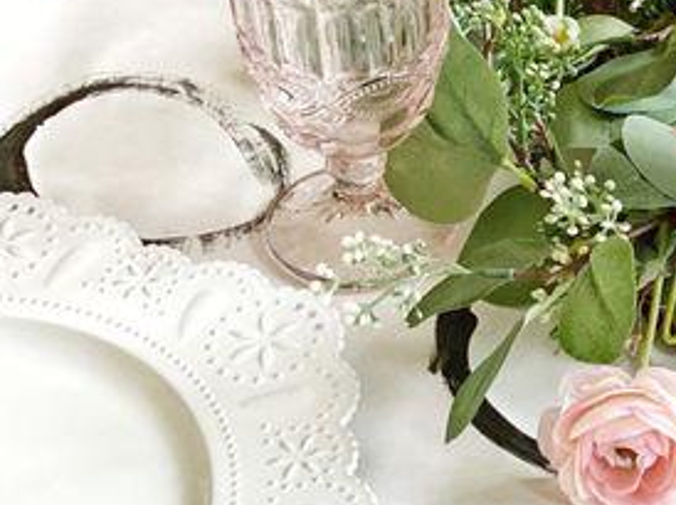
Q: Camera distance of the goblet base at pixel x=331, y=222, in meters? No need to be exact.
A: 1.25 meters
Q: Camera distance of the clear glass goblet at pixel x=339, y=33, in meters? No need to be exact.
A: 1.17 meters
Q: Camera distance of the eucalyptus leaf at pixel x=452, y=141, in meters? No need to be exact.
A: 1.15 meters
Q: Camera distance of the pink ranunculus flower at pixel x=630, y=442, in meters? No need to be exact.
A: 1.09 meters
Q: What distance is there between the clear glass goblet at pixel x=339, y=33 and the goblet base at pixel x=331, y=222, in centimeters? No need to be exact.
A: 11 centimeters
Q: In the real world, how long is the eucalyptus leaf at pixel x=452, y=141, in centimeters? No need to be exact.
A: 6 centimeters
